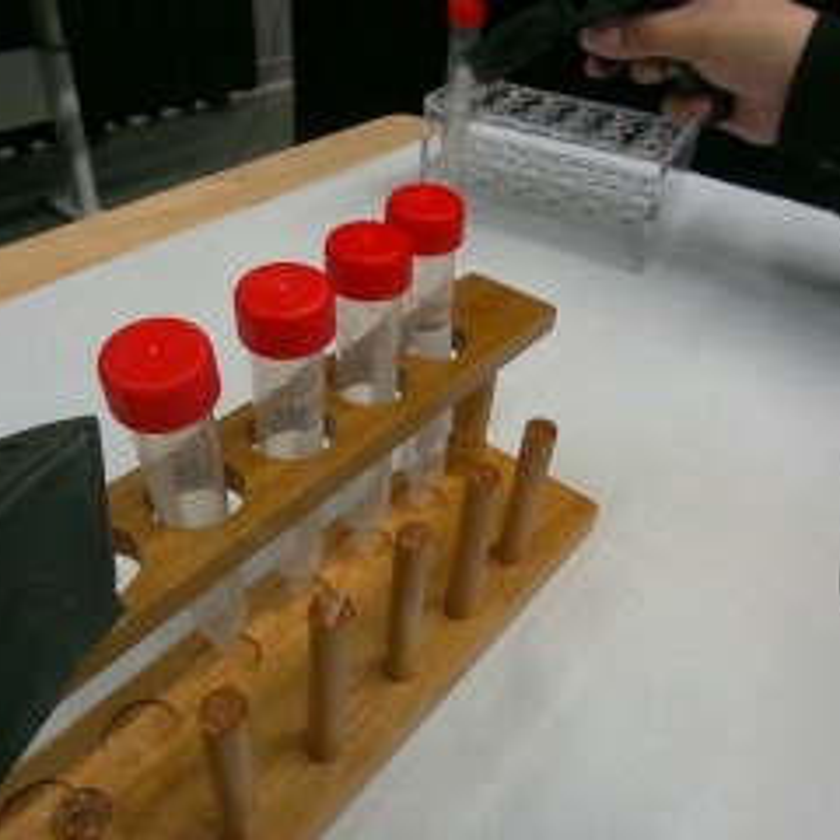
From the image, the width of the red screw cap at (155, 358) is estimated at 2 cm.
